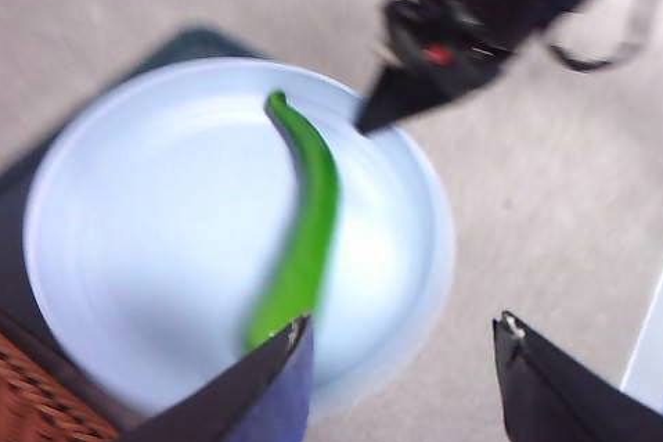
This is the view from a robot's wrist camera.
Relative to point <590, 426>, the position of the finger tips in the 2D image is higher.
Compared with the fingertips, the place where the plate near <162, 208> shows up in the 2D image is higher.
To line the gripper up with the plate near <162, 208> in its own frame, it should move 13.7 centimetres left and 5.3 centimetres down.
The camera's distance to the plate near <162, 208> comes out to 35.4 centimetres.
